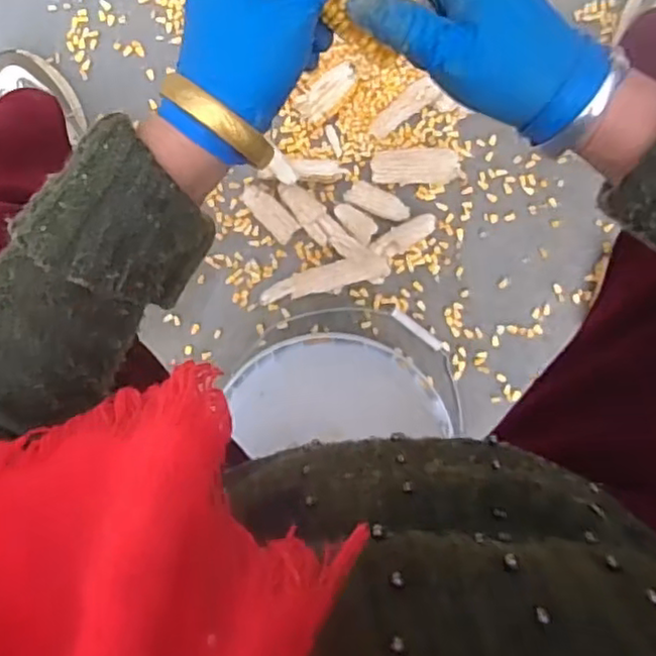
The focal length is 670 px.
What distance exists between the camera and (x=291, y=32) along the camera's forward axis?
287mm

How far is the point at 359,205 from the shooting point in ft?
2.65

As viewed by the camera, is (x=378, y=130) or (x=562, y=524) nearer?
(x=562, y=524)

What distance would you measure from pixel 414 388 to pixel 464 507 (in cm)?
47.4

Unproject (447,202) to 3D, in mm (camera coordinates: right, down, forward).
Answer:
(146, -158, 823)

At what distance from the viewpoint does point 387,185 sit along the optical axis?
2.669 feet

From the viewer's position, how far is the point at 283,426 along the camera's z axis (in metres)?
0.72

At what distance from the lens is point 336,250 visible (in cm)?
80.8

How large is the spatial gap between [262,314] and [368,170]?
22.5cm

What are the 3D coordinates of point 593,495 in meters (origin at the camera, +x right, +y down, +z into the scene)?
(0.143, 0.086, 0.400)

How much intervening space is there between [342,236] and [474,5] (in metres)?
0.51

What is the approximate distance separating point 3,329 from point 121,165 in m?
0.09

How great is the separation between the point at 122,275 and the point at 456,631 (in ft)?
0.61

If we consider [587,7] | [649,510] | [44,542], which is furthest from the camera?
[587,7]

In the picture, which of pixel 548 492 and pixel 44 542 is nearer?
pixel 44 542

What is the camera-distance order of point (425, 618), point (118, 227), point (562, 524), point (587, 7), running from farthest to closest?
point (587, 7)
point (562, 524)
point (118, 227)
point (425, 618)

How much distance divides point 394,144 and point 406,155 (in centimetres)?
2.6

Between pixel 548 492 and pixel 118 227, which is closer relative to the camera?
pixel 118 227

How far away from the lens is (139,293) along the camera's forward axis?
0.31m

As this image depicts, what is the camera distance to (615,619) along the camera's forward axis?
0.779ft

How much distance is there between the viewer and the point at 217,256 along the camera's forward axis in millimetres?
822

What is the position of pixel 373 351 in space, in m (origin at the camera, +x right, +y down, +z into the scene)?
(0.053, 0.023, 0.826)

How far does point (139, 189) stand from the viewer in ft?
0.92
